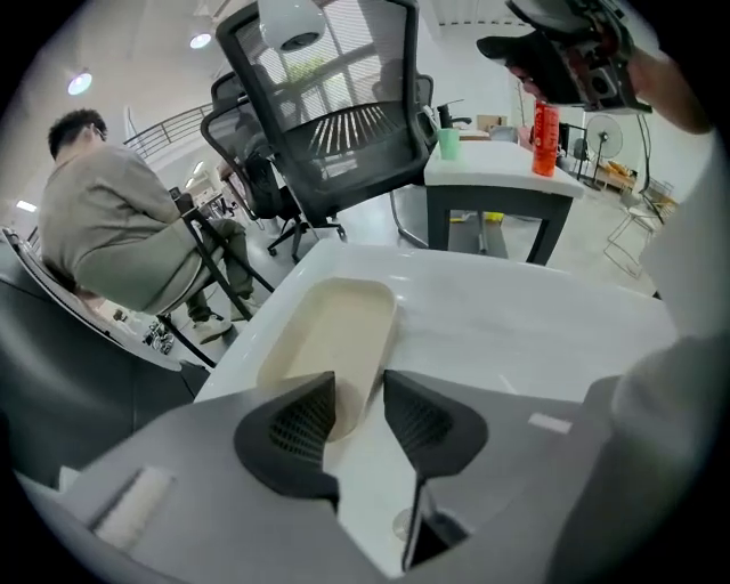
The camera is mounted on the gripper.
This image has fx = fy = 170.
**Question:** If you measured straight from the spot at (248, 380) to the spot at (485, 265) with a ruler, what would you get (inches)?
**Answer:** 7.8 inches

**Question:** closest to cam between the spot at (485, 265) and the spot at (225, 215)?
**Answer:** the spot at (485, 265)

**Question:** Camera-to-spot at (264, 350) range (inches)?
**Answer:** 4.6 inches

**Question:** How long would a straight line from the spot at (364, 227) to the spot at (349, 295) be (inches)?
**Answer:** 45.0 inches

